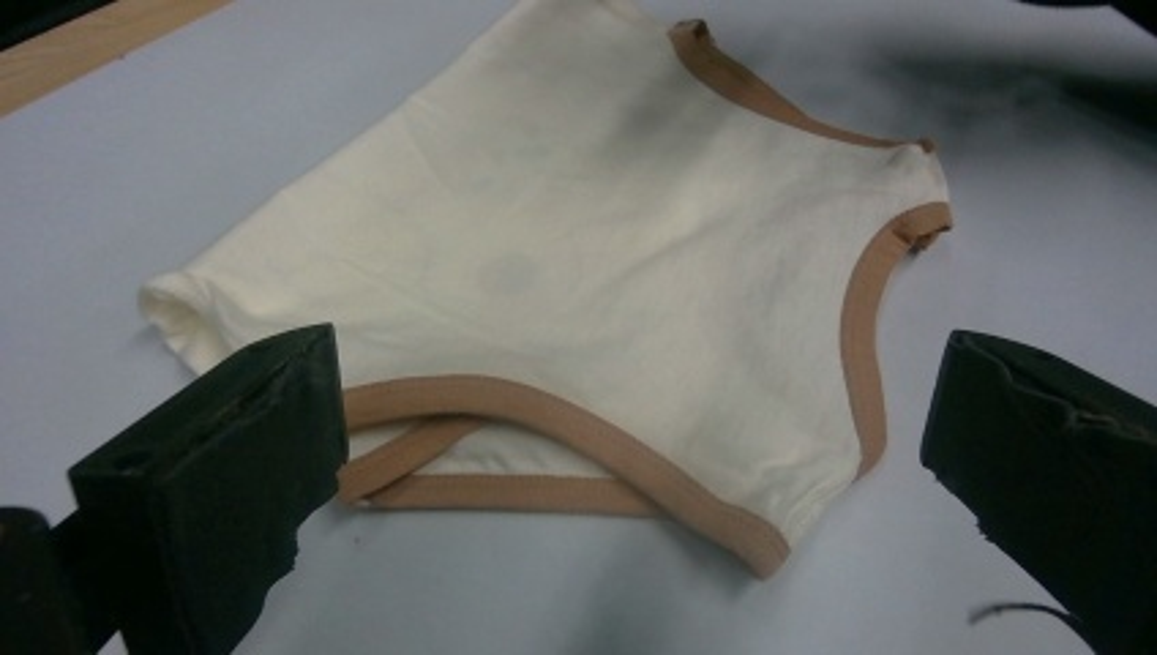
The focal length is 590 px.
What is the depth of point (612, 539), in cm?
16.5
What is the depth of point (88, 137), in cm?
25.8
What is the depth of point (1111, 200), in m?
0.261
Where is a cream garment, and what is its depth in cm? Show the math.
Position in the image: (593, 249)
Edge pixels: (284, 190), (877, 366)
Span in pixels = sqrt((877 - 284)**2 + (366 - 190)**2) = 619 px
Actual span ~ 23.6 cm
Distance = focal length * actual span / span in pixels = 590 * 23.6 / 619 = 22.5 cm
